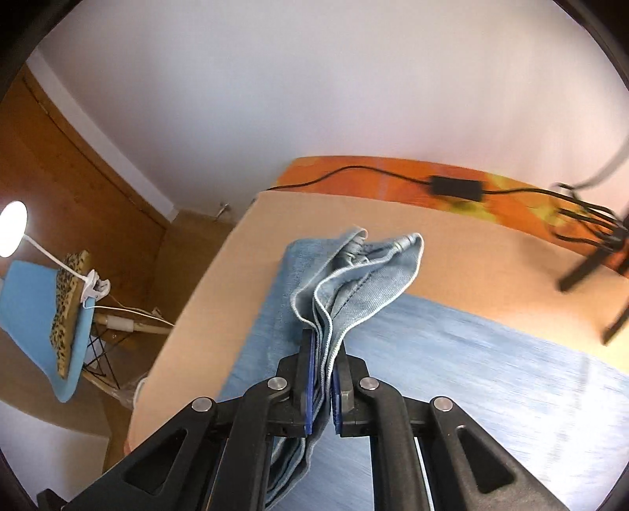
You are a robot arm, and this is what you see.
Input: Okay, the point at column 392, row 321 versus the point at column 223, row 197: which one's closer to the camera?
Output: point at column 392, row 321
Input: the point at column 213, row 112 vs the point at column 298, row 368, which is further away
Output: point at column 213, row 112
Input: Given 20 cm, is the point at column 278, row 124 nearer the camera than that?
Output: no
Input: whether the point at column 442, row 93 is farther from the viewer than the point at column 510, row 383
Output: yes
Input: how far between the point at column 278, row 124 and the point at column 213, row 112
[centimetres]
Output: 16.3
